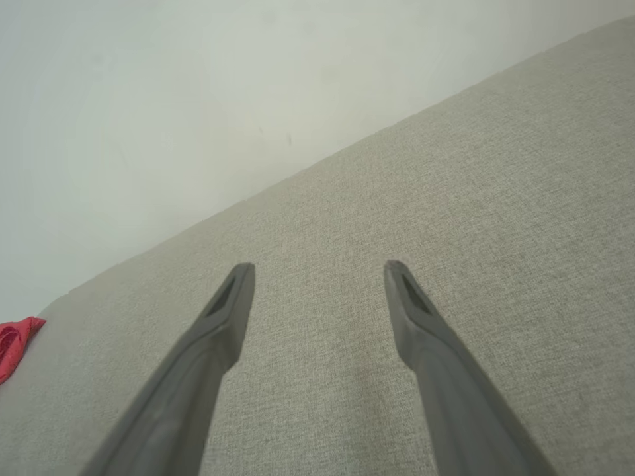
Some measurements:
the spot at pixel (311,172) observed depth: 415 mm
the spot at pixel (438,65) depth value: 512 mm
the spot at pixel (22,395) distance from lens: 356 mm
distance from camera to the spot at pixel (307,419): 172 mm
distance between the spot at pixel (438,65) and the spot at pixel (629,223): 438 mm
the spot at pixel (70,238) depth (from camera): 721 mm
